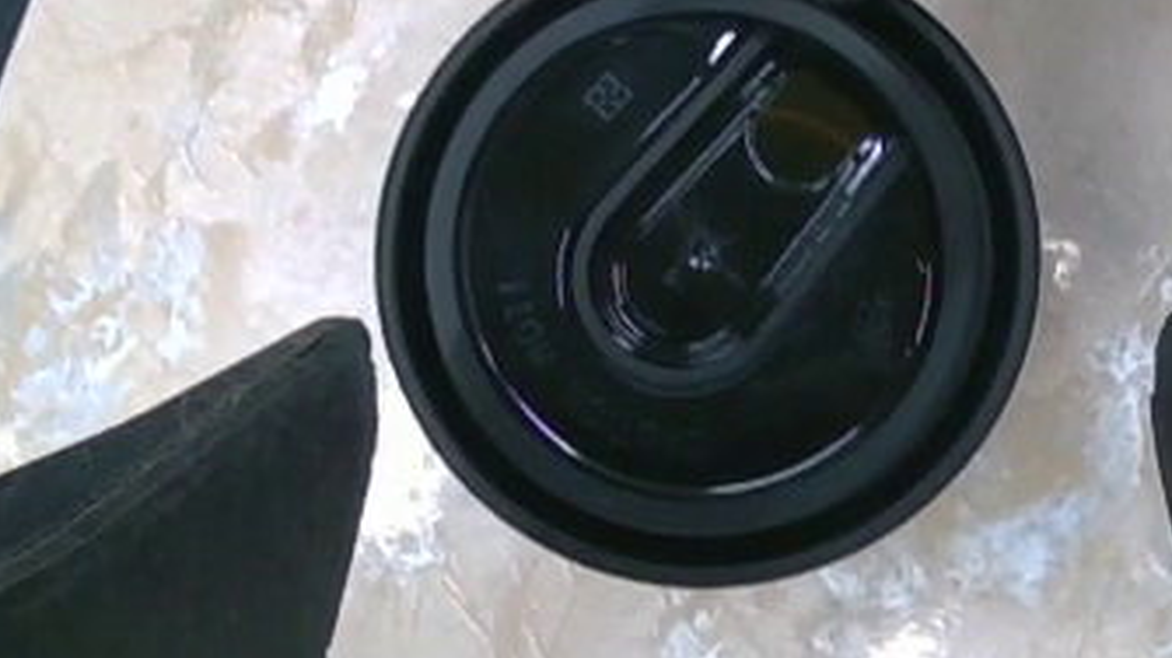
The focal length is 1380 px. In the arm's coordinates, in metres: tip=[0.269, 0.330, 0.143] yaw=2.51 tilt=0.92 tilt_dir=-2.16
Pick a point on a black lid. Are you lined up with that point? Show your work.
Black lid: pixel (711, 239)
Spot straight below the gripper: (772, 332)
Gap right in the image ~ -0.007 m
Gap up in the image ~ 0.012 m
Image right, in the arm's axes = (cos(yaw), sin(yaw)) = (cos(2.51), sin(2.51)) = (-0.807, 0.590)
Image up, in the arm's axes = (-sin(yaw), cos(yaw)) = (-0.590, -0.807)
Move = gap right * image right + gap up * image up = -0.007 * (-0.807, 0.590) + 0.012 * (-0.590, -0.807) = (-0.001, -0.014) m
New position = tip + move = (0.269, 0.330) + (-0.001, -0.014) = (0.268, 0.316) m
Length of the move = sqrt((-0.001)**2 + (-0.014)**2) = 0.014 m
Lined up (within 0.02 m)? 0.014 < 0.02, so yes
